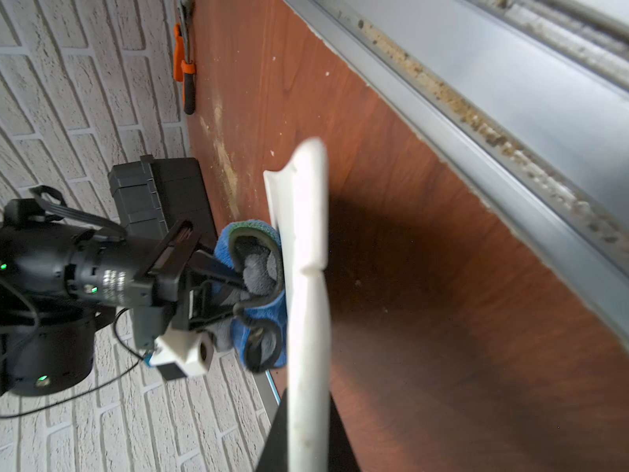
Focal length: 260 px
Would the surface at 471,131 be more than 5 centimetres from the camera in this shot? (Y/N)
Y
Of the surface at 411,82 and the surface at 539,168, which sits deeper in the scene?
the surface at 411,82
For this image, determine the depth of the surface at 162,251. Round it. Spell it out.
twenty-two centimetres
Using depth, how far is the surface at 539,168 from the surface at 162,251? Round it. Spell it out.
twenty-four centimetres
